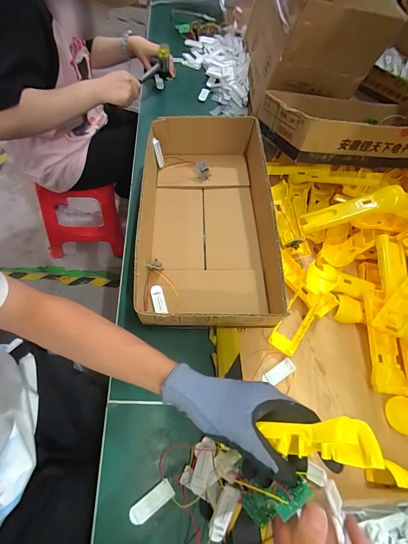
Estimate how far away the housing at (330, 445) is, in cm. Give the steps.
Endpoints: (257, 426), (380, 447)
Physical span ~ 11.0 cm
Apparent span = sqrt((380 - 257)**2 + (447 - 426)**2) = 125 px
Focal length ~ 270 px
Depth = focal length * physical span / apparent span = 270 * 11.0 / 125 = 23.8 cm
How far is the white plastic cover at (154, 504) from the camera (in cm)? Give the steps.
Endpoints: (130, 521), (171, 485)
Physical span ~ 6.8 cm
Apparent span = sqrt((171 - 130)**2 + (521 - 485)**2) = 55 px
Depth = focal length * physical span / apparent span = 270 * 6.8 / 55 = 33.4 cm
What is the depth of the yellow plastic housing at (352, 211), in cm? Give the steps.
Endpoints: (302, 229), (405, 193)
Physical span ~ 20.2 cm
Apparent span = sqrt((405 - 302)**2 + (229 - 193)**2) = 109 px
Depth = focal length * physical span / apparent span = 270 * 20.2 / 109 = 50.0 cm
